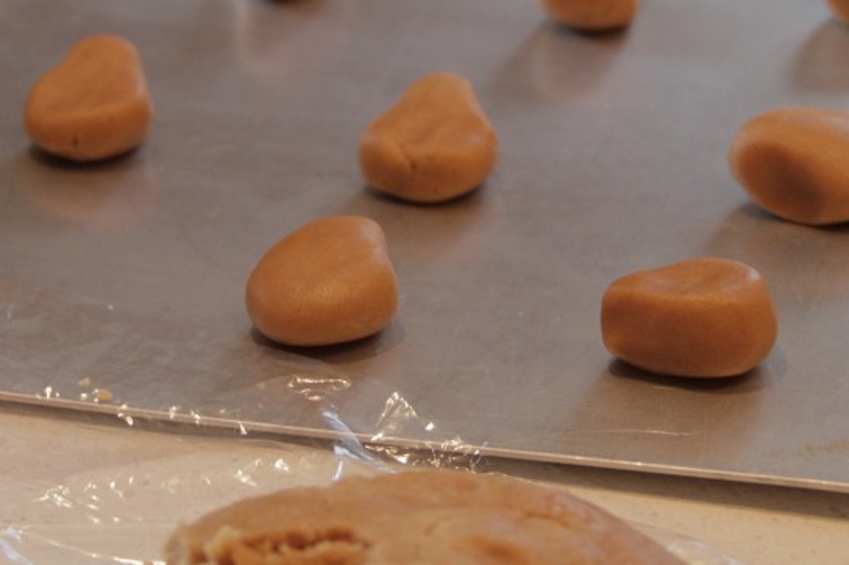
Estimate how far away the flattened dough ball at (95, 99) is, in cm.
93.2
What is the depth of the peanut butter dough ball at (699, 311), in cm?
83.7
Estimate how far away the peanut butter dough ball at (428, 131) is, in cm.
91.5
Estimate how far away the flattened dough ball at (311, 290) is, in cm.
85.1
